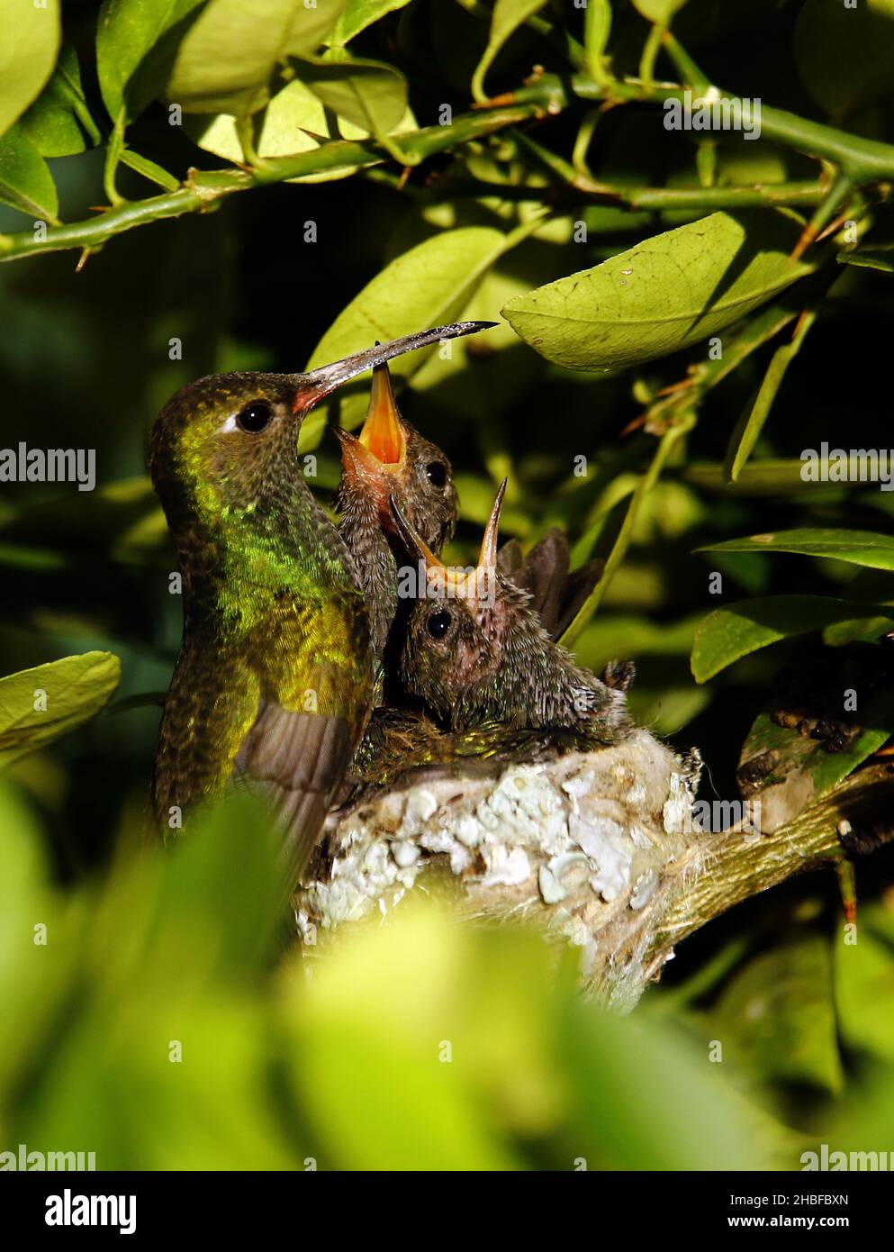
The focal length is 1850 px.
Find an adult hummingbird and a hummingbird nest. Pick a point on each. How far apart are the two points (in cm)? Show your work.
Adult hummingbird: pixel (259, 603), depth ≈ 20.3 cm
Hummingbird nest: pixel (528, 854), depth ≈ 18.8 cm
Offset across the image ≈ 3.8 cm
Depth offset = 20.3 - 18.8 = 1.5 cm
Total distance = √(offset across the image² + depth offset²) = √(3.8² + 1.5²) = 4.1 cm
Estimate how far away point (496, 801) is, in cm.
19.0
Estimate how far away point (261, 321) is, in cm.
18.7
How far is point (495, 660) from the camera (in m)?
0.219
